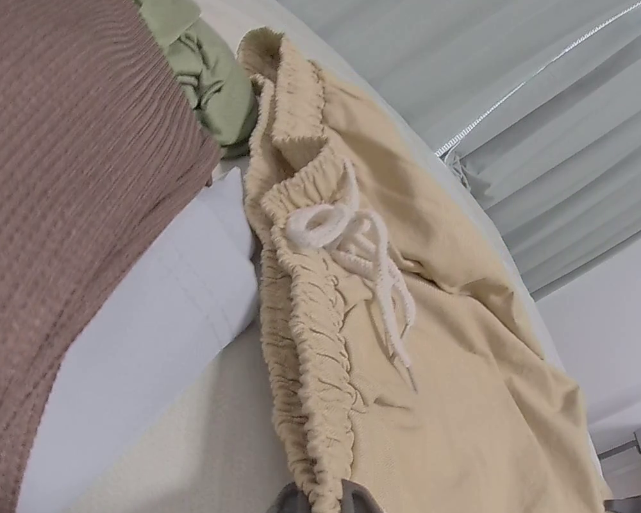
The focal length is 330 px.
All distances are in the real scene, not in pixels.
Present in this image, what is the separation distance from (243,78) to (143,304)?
0.151m

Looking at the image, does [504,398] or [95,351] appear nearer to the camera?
[95,351]

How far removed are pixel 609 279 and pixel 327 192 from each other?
2397 millimetres

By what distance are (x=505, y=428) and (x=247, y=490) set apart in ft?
0.740

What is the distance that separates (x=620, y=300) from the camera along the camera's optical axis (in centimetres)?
163.7

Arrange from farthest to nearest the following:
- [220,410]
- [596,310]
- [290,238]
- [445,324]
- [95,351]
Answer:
1. [596,310]
2. [445,324]
3. [290,238]
4. [220,410]
5. [95,351]

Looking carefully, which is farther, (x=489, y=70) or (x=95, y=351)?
(x=489, y=70)

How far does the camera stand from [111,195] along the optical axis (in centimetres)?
6.7

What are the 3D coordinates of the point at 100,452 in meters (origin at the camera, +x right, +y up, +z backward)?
(-0.049, -0.041, -0.057)

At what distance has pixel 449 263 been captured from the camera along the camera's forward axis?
20.8 centimetres

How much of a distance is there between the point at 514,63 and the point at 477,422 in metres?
1.298

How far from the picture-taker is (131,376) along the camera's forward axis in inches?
2.57

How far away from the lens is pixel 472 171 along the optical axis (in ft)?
4.476

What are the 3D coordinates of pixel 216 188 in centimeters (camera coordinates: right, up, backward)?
(-4.0, 2.7, -12.8)

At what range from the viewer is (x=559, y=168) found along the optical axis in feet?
4.439

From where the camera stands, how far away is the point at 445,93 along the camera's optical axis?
1130 mm

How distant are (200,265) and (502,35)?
4.354ft

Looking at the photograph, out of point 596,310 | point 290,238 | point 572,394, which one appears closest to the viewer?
point 290,238

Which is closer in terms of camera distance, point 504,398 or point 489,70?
point 504,398

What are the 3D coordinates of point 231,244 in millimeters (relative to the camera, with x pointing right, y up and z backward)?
(-28, 4, -105)

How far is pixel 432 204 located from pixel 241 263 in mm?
133

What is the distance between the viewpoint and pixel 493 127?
4.027ft

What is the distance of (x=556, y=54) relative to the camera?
98.2 cm
